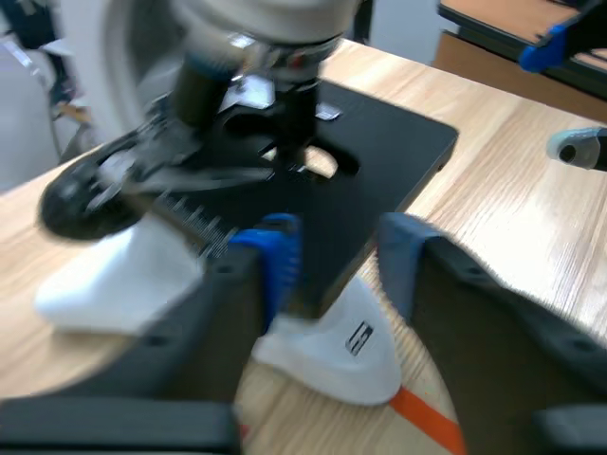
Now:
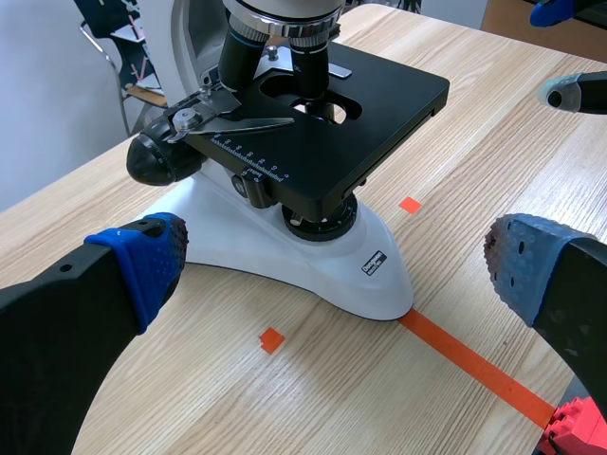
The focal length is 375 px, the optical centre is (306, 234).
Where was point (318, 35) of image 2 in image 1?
[309, 68]
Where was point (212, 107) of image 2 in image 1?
[159, 151]
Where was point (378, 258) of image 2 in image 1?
[364, 331]
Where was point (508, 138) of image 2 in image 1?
[480, 182]
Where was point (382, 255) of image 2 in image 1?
[368, 328]
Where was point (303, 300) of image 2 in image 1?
[268, 380]
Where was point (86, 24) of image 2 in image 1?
[13, 32]
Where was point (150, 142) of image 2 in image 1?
[72, 190]
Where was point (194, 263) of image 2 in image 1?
[132, 332]
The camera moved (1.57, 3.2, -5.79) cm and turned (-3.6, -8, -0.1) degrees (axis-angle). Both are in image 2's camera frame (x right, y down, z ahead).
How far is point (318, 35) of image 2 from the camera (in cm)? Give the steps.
Same point in image 1: (309, 68)
Lens distortion: small
With the camera's turn undone = (309, 68) rotated by (3.6, 8, 0.1) degrees = (363, 37)
Parallax in x = 363 - 318 = 45 px
Pixels from centre = 363 - 306 = 57 px
Depth = (focal length × move right - pixels from centre × move ahead) / parallax = (375 × 1.57 - 57 × (-5.79)) / 45 = (588.75 - (-330.03)) / 45 = 918.78 / 45 = 20.4 cm
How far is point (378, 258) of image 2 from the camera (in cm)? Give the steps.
Same point in image 1: (364, 331)
Lens distortion: small
With the camera's turn undone = (364, 331) rotated by (3.6, 8, 0.1) degrees = (418, 309)
Parallax in y = 309 - 258 = 51 px
Pixels from centre = 309 - 234 = 75 px
Depth = (focal length × move down - pixels from centre × move ahead) / parallax = (375 × 3.2 - 75 × (-5.79)) / 51 = (1200 - (-434.25)) / 51 = 1634.25 / 51 = 32.0 cm
